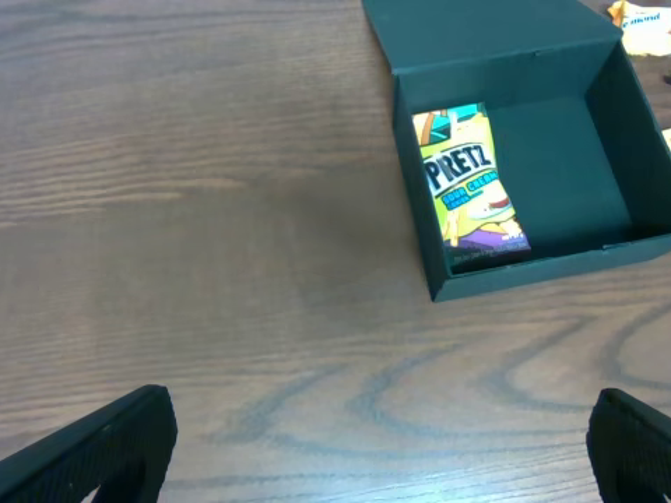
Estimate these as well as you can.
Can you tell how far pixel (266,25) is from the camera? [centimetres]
Approximately 49.8 cm.
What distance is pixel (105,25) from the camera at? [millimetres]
Approximately 518 mm.
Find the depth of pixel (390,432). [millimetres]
Approximately 361 mm.
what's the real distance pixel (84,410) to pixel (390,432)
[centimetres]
Approximately 25.3 cm.
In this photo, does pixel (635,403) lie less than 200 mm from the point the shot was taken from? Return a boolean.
True
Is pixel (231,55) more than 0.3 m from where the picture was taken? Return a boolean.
True
